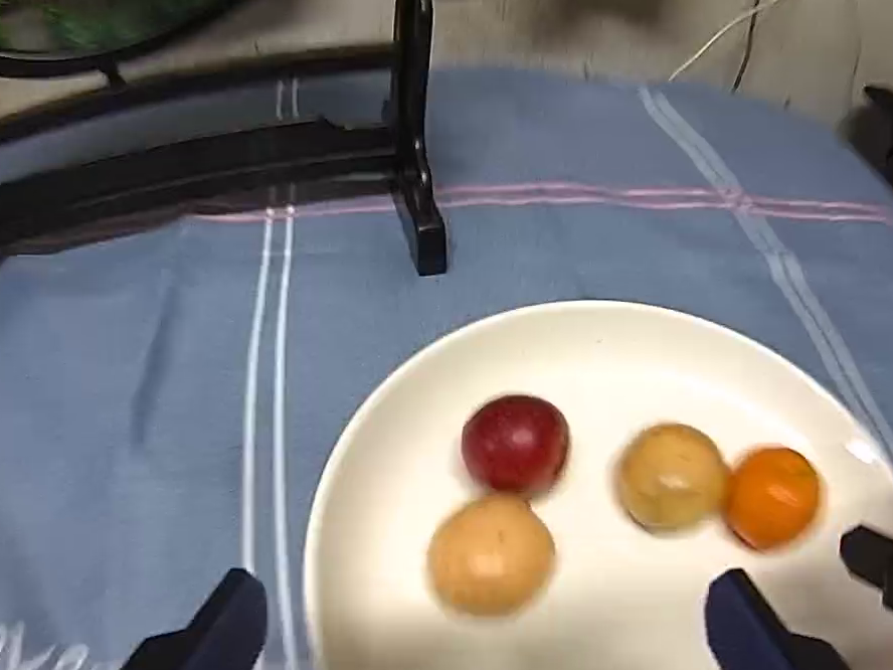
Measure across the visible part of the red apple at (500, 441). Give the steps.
True span ≈ 4.1 cm
Edges: (461, 434), (568, 454)
Apparent span = √((568 − 461)² + (454 − 434)²) = 109 px
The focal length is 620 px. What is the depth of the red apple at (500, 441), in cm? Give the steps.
Distance = focal length × true span ÷ apparent span = 620 × 4.1 ÷ 109 = 23.3 cm
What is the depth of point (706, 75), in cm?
96.3
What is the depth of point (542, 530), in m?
0.215
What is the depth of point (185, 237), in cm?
33.7
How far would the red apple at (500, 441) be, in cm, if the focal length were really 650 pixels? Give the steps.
Distance = focal length × true span ÷ apparent span = 650 × 4.1 ÷ 109 = 24.4 cm
